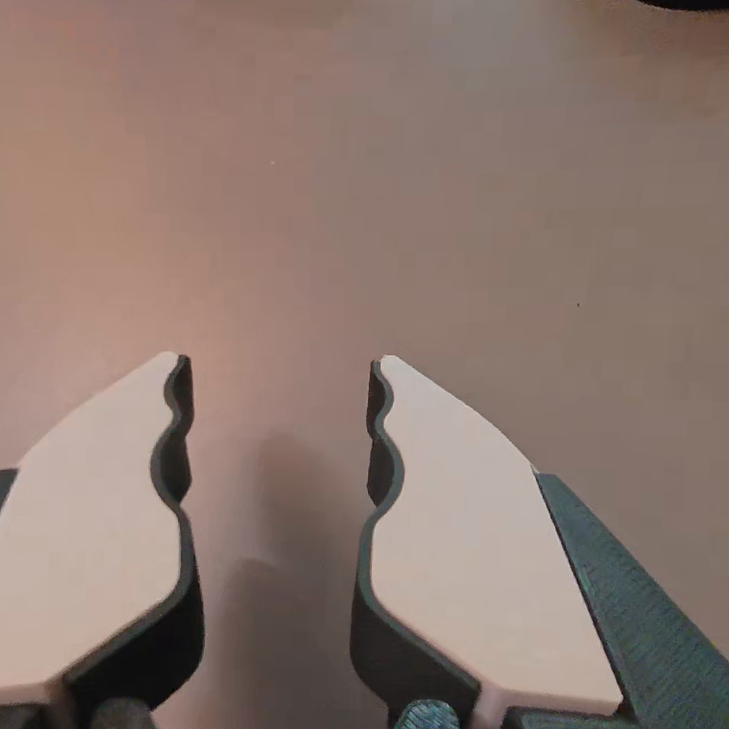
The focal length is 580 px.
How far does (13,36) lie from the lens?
0.224 m

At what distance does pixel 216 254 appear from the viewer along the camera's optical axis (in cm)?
19.0

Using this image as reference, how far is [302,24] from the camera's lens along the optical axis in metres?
0.223

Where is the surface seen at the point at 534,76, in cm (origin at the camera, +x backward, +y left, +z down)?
(-21.3, -5.3, -9.5)

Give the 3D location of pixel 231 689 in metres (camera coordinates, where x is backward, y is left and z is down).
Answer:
(-0.144, 0.036, 0.086)

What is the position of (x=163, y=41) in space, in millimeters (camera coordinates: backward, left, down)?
(-221, 79, -121)

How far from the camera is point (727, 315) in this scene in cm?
18.2

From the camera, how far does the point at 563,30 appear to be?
219 mm

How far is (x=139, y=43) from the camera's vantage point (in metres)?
0.222

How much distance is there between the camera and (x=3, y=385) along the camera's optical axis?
17.3cm

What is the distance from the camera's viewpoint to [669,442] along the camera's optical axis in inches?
6.67

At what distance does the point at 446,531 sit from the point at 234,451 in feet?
0.323

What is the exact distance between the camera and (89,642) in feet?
0.196
